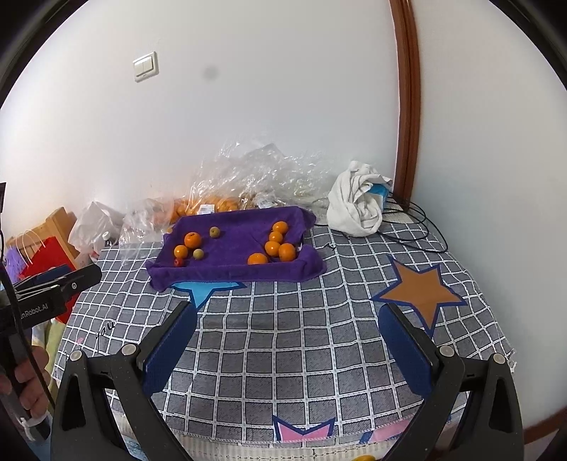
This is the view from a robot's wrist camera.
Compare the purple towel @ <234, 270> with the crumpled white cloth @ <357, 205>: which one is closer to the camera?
the purple towel
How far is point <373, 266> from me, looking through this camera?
0.412 metres
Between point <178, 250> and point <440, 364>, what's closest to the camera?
point <440, 364>
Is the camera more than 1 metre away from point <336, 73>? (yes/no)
no
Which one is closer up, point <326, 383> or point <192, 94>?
point <326, 383>
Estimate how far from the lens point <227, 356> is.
0.291 metres
